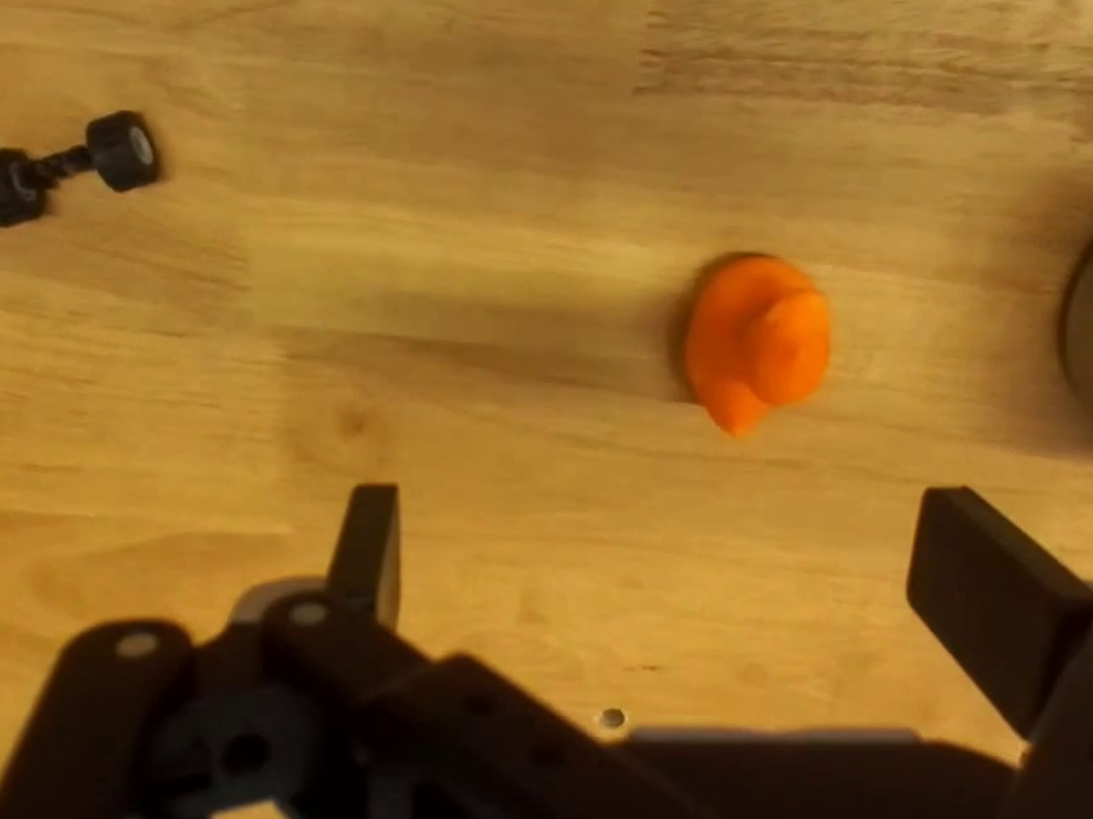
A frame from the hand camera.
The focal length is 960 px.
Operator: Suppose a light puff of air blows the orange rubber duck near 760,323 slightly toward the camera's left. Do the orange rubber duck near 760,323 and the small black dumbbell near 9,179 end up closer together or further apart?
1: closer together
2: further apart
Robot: 1
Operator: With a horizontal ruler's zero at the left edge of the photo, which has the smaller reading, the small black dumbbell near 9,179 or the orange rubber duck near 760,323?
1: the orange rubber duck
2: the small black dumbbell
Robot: 2
